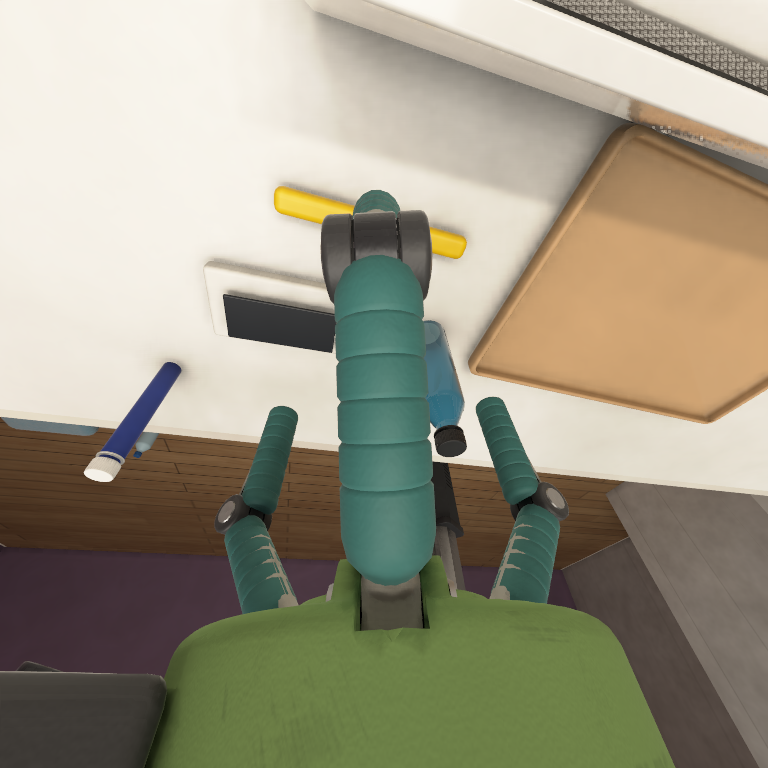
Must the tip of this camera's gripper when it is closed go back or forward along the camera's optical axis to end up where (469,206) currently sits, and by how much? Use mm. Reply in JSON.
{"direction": "forward", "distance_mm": 106}

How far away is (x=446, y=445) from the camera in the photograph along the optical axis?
217 mm

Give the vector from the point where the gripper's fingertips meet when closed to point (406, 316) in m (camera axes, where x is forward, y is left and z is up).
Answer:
(-0.090, -0.003, 0.000)

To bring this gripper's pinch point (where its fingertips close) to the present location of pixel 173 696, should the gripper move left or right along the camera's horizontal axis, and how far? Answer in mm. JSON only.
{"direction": "left", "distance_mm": 27}

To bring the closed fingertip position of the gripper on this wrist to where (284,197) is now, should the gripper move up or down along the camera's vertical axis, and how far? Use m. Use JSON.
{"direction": "up", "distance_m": 0.122}

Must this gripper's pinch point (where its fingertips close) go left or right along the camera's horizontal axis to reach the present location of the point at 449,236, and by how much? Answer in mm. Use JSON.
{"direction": "right", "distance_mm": 51}

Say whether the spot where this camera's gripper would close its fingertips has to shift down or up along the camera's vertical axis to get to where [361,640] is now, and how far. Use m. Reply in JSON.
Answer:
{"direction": "down", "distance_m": 0.038}

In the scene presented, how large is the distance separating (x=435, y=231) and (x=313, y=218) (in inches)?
3.63

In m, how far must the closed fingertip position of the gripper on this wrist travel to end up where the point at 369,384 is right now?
0.092

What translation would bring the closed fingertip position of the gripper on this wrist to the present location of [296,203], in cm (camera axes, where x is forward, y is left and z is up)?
(8.9, 6.2, 12.0)

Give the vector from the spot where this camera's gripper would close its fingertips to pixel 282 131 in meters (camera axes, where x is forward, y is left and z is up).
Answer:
(0.072, 0.067, 0.157)

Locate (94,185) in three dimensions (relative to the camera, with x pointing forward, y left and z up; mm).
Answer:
(222, 207, 142)

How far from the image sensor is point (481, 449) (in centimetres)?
47.3

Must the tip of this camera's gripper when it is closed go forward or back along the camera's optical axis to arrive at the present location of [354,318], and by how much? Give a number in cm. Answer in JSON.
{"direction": "back", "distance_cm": 9.0}

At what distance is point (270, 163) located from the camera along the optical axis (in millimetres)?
216

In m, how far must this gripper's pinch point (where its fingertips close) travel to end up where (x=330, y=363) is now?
0.221

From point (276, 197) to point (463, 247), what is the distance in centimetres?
14.3

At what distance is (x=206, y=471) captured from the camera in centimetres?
218.2

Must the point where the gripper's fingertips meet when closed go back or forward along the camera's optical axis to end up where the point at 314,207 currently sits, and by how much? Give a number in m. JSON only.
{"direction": "forward", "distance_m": 0.091}
